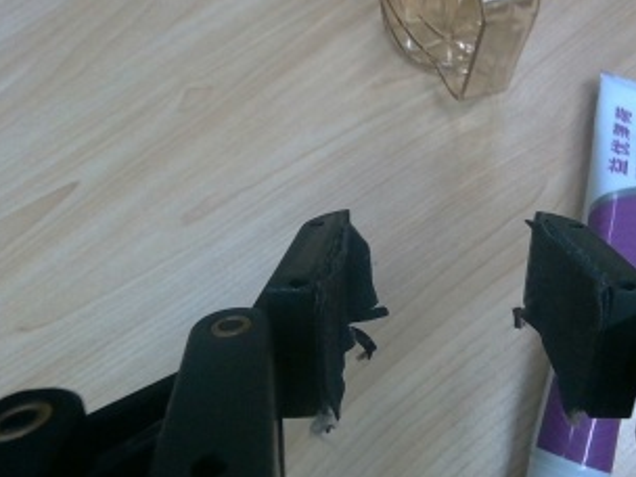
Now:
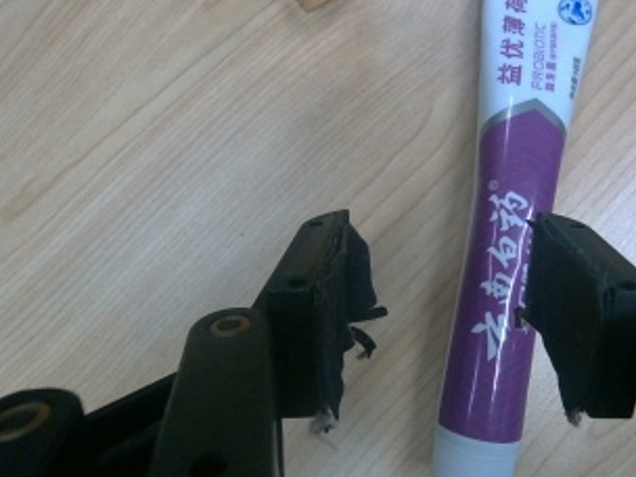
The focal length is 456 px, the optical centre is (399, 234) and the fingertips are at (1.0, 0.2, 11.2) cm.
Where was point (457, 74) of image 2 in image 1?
[566, 162]
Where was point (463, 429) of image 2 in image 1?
[562, 451]
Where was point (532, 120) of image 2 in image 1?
[635, 202]
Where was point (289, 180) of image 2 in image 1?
[421, 226]
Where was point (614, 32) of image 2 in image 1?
out of view
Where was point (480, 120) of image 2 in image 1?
[589, 197]
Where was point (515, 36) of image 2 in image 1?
[623, 139]
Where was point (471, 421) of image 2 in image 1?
[571, 444]
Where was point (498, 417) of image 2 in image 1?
[596, 445]
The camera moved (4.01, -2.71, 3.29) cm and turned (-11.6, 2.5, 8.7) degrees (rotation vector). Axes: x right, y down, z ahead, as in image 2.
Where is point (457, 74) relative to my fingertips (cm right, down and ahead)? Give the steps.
Same point in image 1: (566, 162)
Lens distortion: small
Without the rotation = (566, 162) rotated by (11.6, -2.5, -8.7) degrees = (533, 40)
Shift in x = 533 - 457 = 76 px
Pixels from centre = 533 - 399 = 134 px
Depth = (focal length * move right - pixels from centre * move ahead) / shift = (456 * 4.01 - 134 * 3.29) / 76 = (1828.56 - 440.86) / 76 = 1387.7 / 76 = 18.3 cm
Right of the camera = (x - centre x) * depth / focal length = (457 - 399) * 18.3 / 456 = 2.3 cm
Down from the camera = (y - centre y) * depth / focal length = (74 - 234) * 18.3 / 456 = -6.4 cm
Offset = (right, down, depth) - fingertips = (2.3, -6.4, 18.3) - (1.0, 0.2, 11.2) = (1.3, -6.6, 7.1) cm
Between the fingers? no
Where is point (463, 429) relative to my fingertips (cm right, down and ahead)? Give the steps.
Same point in image 1: (562, 451)
Lens distortion: small
Without the rotation = (562, 451) rotated by (11.6, -2.5, -8.7) degrees = (552, 322)
Shift in y = 322 - 429 = -107 px
Pixels from centre = 322 - 234 = 88 px
Depth = (focal length * move down - pixels from centre * move ahead) / shift = (456 * (-2.71) - 88 * 3.29) / (-107) = (-1235.76 - 289.52) / (-107) = -1525.28 / (-107) = 14.3 cm
Right of the camera = (x - centre x) * depth / focal length = (463 - 399) * 14.3 / 456 = 2.0 cm
Down from the camera = (y - centre y) * depth / focal length = (429 - 234) * 14.3 / 456 = 6.1 cm
Offset = (right, down, depth) - fingertips = (2.0, 6.1, 14.3) - (1.0, 0.2, 11.2) = (1.0, 5.9, 3.1) cm
Between the fingers? no
